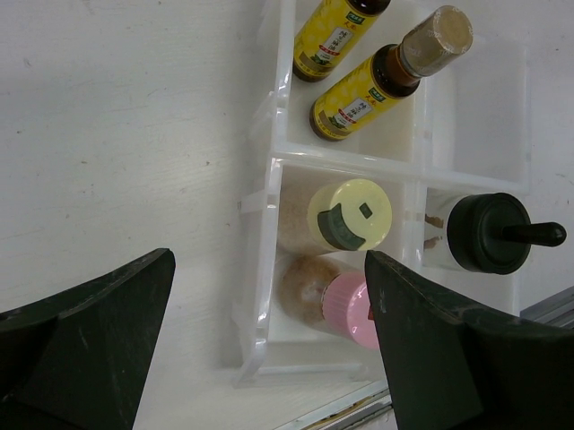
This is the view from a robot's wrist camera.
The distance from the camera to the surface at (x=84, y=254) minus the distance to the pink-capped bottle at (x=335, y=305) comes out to 4.0 centimetres.
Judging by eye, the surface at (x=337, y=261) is 32.1 centimetres from the camera.
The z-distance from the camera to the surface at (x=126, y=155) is 28.0 centimetres.
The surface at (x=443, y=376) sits 7.8 centimetres from the camera.
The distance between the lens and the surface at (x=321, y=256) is 31.3 centimetres.
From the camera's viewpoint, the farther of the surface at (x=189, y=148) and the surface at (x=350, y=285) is the surface at (x=189, y=148).
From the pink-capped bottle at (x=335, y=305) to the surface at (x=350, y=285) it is 1.6 centimetres.
